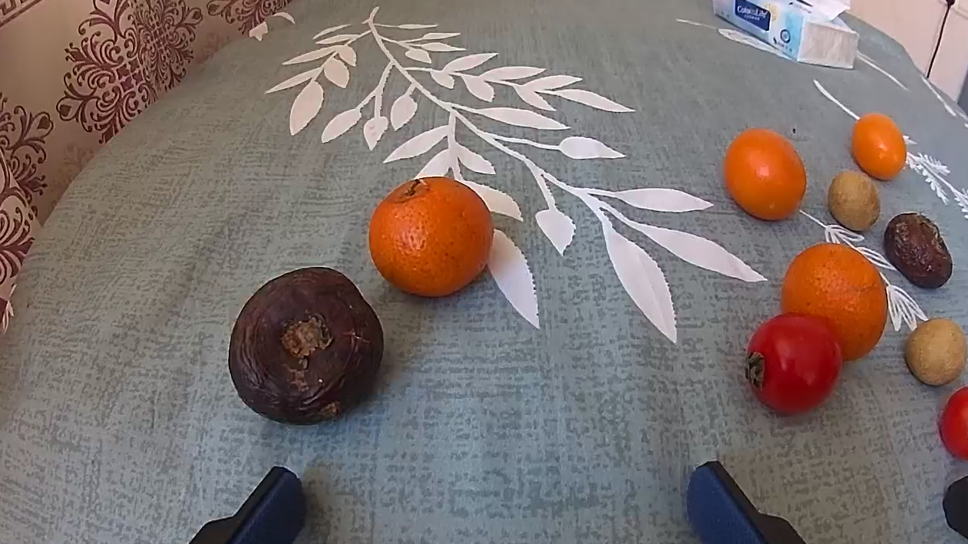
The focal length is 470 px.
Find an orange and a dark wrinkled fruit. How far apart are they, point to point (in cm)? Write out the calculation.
Orange: pixel (429, 232), depth ≈ 12.9 cm
Dark wrinkled fruit: pixel (305, 339), depth ≈ 11.0 cm
Difference in the image plane ≈ 4.1 cm
Depth difference = 12.9 - 11.0 = 1.9 cm
Total distance = sqrt(difference in the image plane^2 + depth difference^2) = sqrt(4.1^2 + 1.9^2) = 4.5 cm
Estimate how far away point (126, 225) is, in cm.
16.1
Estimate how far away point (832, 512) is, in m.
0.099
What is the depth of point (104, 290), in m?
0.139
